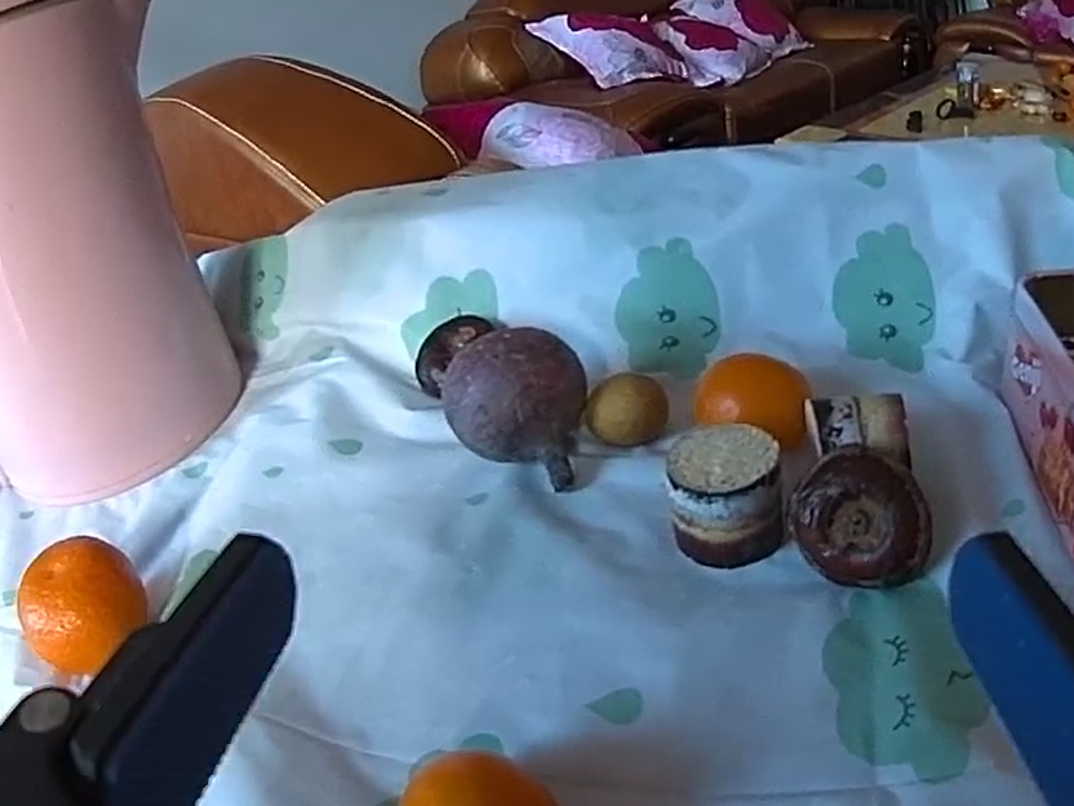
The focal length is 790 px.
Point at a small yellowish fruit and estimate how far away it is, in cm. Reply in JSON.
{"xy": [626, 408], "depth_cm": 27.5}
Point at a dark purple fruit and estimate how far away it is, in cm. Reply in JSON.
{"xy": [514, 395], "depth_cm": 26.0}
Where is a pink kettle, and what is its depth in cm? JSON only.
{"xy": [43, 234], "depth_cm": 25.3}
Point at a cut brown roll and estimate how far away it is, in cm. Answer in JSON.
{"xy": [727, 495], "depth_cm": 21.4}
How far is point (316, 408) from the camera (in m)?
0.313
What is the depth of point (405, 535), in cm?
25.0
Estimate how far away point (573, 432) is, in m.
0.279
